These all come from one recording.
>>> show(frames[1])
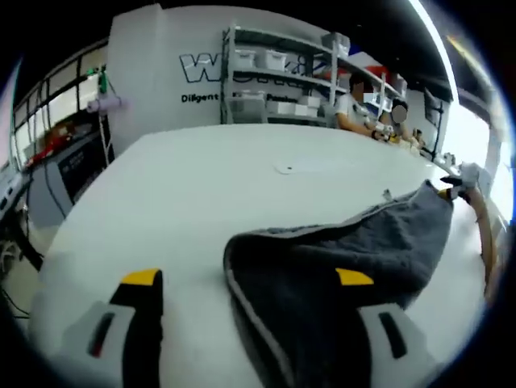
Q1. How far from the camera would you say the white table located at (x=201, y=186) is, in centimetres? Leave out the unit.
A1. 28.5

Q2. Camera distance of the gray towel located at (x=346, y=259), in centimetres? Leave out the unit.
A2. 13.5

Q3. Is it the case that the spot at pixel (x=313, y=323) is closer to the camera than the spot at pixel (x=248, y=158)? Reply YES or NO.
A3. YES

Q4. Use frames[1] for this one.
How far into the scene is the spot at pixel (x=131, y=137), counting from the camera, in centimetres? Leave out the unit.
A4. 178.4

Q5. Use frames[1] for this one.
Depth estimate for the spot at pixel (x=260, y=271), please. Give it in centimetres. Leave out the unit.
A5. 13.9

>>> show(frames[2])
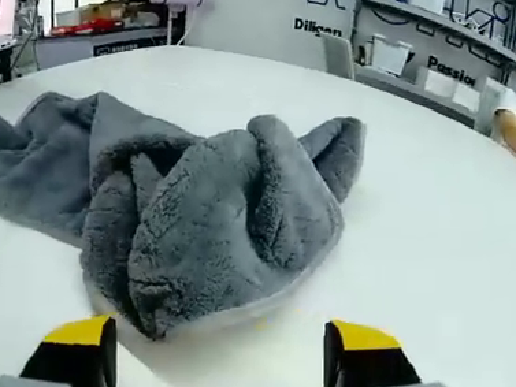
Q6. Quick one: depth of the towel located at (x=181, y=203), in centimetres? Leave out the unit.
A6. 15.9

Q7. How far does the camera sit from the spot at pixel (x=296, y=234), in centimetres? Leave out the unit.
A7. 20.0

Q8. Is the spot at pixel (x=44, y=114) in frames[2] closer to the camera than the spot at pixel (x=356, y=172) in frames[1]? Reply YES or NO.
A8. YES

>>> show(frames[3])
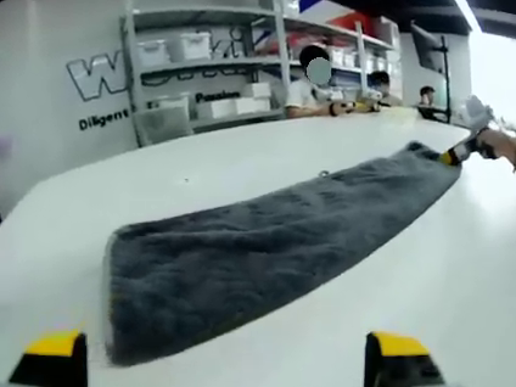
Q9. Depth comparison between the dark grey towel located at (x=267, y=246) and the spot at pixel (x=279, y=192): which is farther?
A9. spot at pixel (x=279, y=192)

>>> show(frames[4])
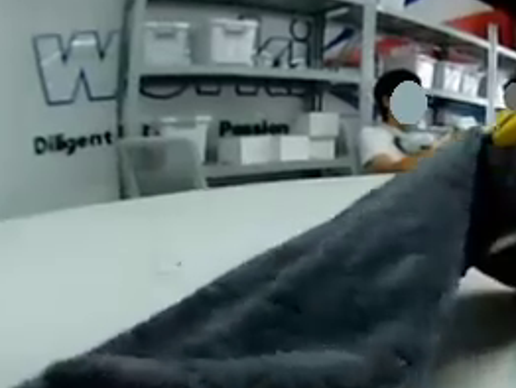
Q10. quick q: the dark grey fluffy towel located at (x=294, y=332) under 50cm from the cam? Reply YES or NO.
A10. YES

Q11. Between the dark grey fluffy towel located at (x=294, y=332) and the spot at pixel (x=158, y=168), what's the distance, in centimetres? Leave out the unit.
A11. 143.4

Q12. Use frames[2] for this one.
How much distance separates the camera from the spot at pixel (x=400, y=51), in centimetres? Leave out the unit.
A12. 174.9

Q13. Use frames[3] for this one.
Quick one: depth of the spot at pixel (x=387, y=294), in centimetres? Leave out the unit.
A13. 18.6

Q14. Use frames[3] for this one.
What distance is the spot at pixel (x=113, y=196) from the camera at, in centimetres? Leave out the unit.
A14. 45.7

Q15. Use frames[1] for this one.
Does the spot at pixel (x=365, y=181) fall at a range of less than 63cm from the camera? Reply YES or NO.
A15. YES

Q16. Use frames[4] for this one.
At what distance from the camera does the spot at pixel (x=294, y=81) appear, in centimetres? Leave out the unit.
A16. 304.6

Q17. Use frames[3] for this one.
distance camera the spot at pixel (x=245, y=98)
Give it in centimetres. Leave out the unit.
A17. 237.4

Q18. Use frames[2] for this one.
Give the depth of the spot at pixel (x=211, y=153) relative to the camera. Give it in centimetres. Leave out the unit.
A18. 17.9

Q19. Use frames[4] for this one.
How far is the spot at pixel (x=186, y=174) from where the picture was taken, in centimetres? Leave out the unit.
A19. 151.3

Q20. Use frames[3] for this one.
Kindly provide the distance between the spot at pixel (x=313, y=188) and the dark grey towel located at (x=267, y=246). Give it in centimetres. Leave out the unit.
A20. 15.4

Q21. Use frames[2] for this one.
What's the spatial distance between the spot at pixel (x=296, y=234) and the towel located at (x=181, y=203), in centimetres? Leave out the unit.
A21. 8.5

